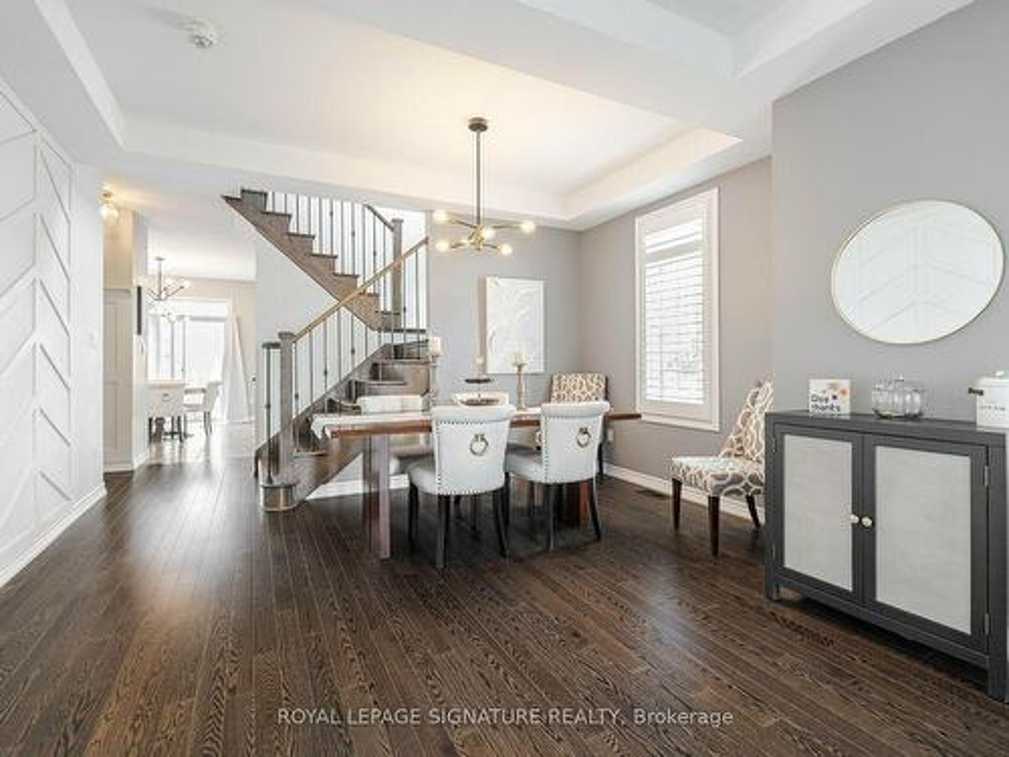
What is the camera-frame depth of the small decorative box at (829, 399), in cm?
243.9
